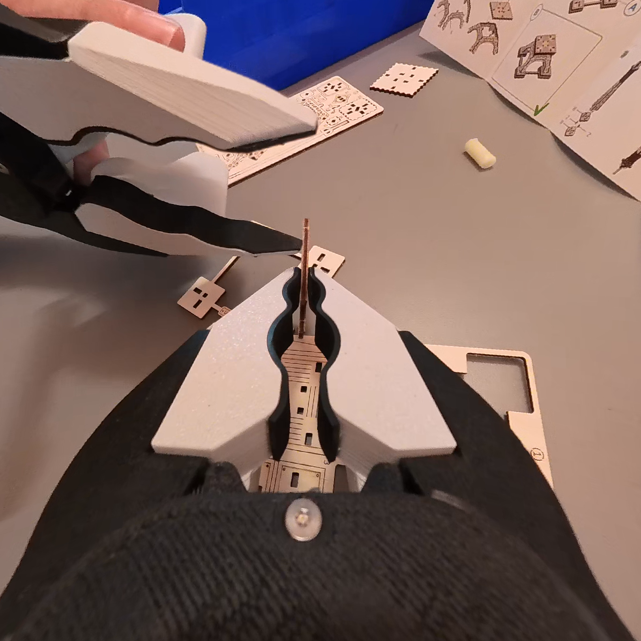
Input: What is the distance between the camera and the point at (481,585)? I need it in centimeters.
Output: 4.7 centimeters
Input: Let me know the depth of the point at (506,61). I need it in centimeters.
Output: 25.5 centimeters
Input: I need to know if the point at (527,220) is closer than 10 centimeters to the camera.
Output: no
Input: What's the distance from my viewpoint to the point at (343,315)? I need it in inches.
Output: 4.0 inches
